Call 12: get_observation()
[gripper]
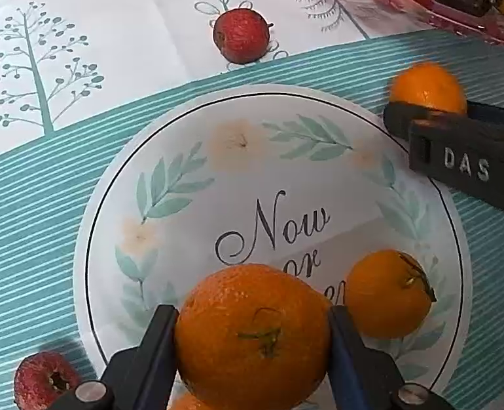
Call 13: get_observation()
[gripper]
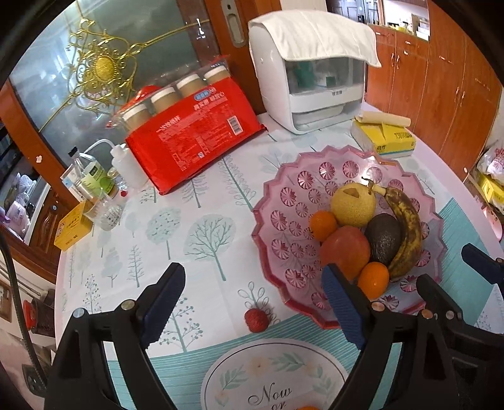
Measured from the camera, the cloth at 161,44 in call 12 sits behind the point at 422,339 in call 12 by 50 mm.
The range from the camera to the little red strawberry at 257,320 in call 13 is 210 mm.
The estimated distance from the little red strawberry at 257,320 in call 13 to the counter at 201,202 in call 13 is 247 mm.
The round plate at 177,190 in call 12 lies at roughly 198 mm from the camera.
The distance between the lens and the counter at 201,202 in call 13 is 374 mm.
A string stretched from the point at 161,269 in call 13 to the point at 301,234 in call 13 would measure 244 mm.
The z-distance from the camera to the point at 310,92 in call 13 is 331 mm.
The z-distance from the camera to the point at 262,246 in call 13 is 222 mm.
